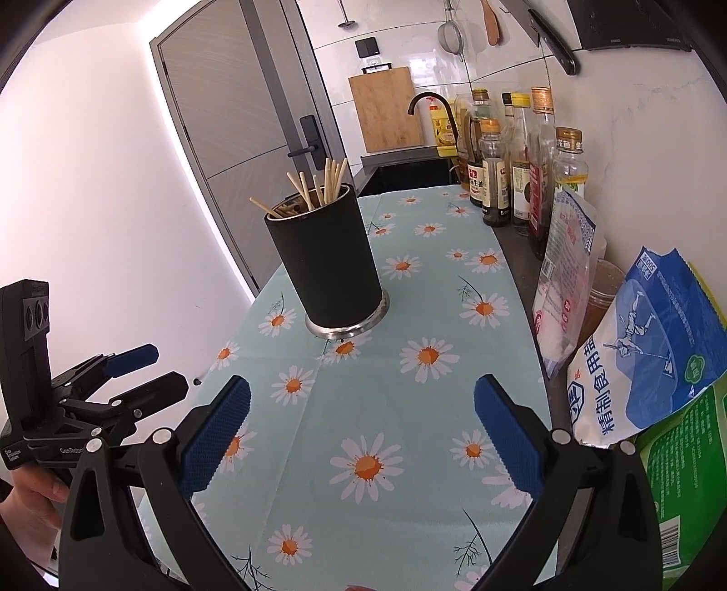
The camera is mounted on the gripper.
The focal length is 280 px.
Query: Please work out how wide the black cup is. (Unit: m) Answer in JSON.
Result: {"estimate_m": 0.098}
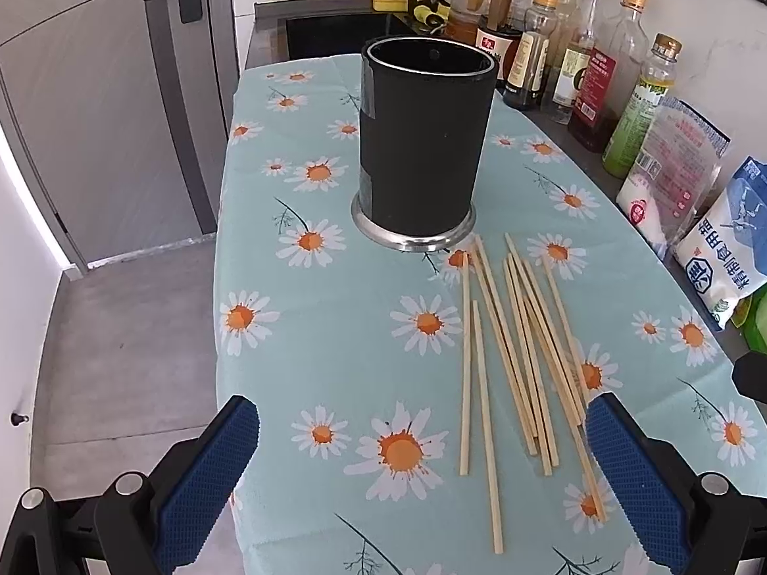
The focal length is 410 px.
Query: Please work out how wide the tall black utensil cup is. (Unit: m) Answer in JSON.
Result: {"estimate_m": 0.099}
